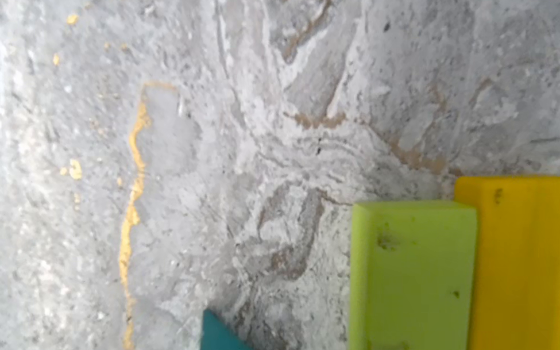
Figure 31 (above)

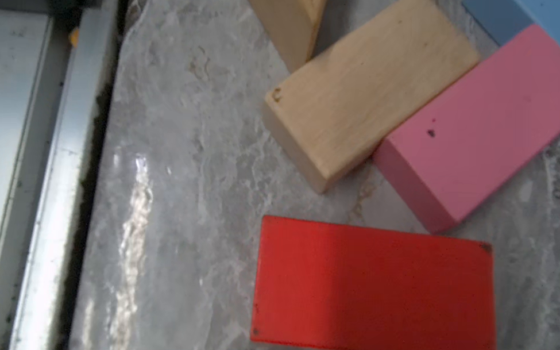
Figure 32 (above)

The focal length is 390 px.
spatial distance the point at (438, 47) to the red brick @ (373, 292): 71 mm.
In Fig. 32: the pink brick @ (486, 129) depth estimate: 110 mm.
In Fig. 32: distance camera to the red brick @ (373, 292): 93 mm.
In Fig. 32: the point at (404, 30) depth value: 121 mm.
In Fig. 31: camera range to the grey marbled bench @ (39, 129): 96 mm.
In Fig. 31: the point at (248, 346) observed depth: 109 mm.
